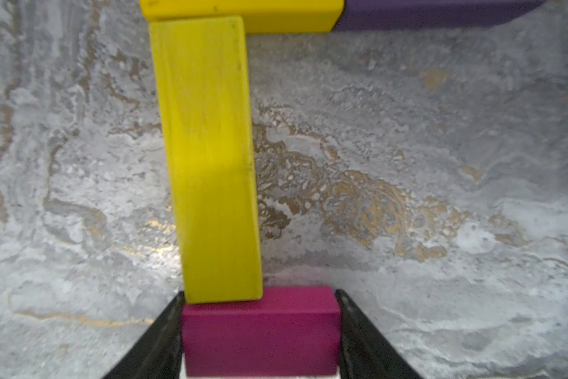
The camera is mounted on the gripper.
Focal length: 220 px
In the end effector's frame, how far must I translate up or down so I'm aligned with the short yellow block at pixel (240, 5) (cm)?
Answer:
Up: 10.1cm.
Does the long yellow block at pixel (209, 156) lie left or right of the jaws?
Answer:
Left.
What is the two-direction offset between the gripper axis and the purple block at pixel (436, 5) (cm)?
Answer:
Right: 5.2cm; up: 10.1cm.
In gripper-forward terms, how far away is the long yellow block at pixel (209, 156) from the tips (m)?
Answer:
0.006m.
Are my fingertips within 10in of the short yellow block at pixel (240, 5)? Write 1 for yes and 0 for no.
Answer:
1
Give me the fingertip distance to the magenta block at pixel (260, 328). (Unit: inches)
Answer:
0.5in.
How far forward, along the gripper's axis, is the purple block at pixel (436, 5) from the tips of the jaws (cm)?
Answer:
1.9cm.
